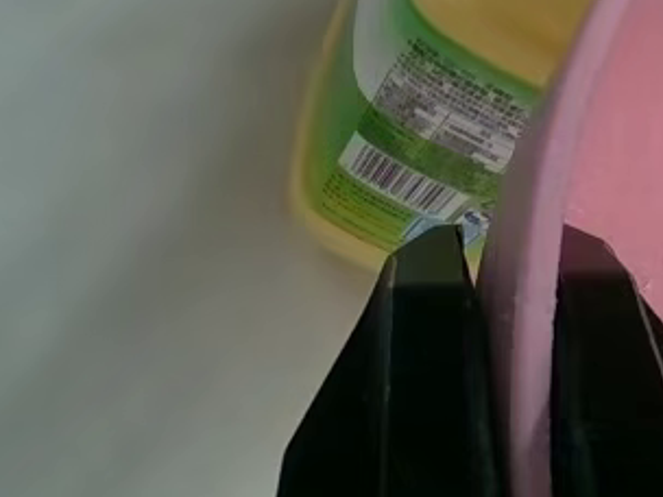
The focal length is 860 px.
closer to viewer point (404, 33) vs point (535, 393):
Point (535, 393).
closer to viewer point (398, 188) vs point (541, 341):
Point (541, 341).
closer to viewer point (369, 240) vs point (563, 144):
Point (563, 144).
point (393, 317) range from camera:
7 cm.
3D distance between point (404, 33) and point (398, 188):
5 cm.
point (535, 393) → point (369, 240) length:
15 cm.
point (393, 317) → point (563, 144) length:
2 cm.
